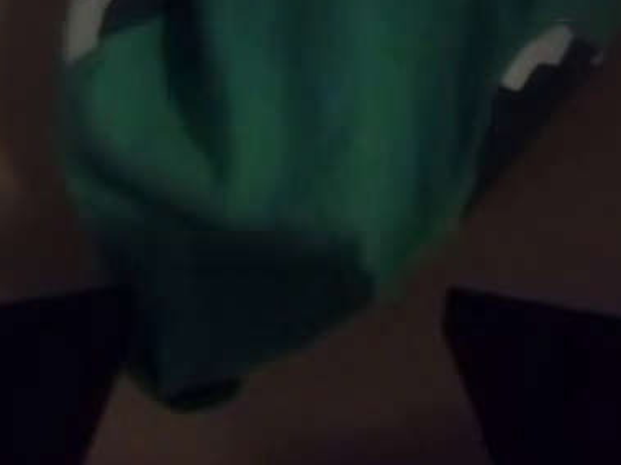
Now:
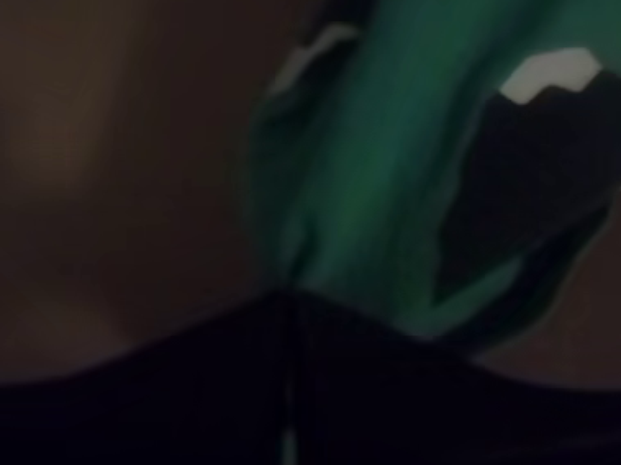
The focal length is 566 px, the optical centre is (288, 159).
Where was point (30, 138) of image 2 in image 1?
out of view
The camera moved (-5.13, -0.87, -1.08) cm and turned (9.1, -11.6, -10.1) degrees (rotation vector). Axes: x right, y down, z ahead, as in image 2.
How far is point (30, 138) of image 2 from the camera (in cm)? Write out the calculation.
Same point in image 1: out of view, so can't triangulate
Estimated depth: about 27.9 cm
